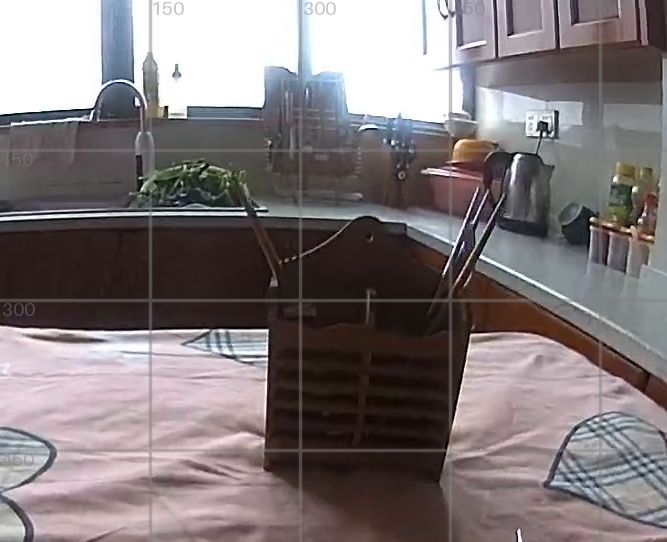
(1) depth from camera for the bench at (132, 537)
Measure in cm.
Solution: 33.0 cm
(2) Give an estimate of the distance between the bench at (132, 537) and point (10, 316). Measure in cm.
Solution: 127.1 cm
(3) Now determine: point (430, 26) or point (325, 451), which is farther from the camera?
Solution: Point (430, 26)
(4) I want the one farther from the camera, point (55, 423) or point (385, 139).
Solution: Point (385, 139)
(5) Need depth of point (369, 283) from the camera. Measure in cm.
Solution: 48.8 cm
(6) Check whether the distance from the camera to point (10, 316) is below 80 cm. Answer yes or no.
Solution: No
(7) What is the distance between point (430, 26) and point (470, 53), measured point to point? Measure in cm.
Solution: 31.5 cm
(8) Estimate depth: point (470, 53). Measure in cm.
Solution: 175.4 cm
